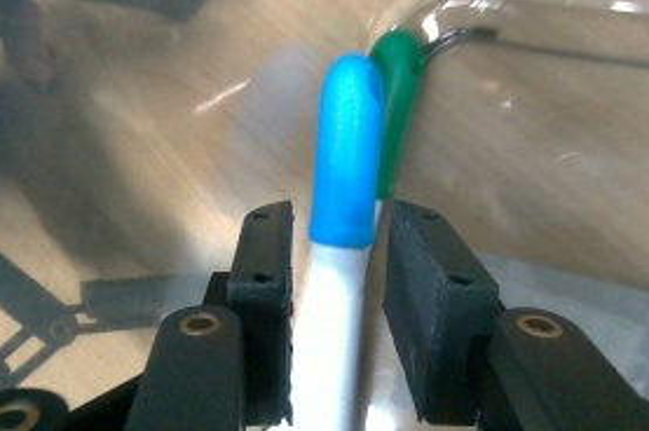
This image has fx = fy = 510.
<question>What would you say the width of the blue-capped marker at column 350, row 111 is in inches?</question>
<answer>My estimate is 0.6 inches.</answer>
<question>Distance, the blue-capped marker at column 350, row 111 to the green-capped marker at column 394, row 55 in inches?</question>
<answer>Roughly 1.1 inches in a straight line.</answer>
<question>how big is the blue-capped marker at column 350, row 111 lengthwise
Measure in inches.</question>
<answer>It comes to about 1.8 inches.</answer>
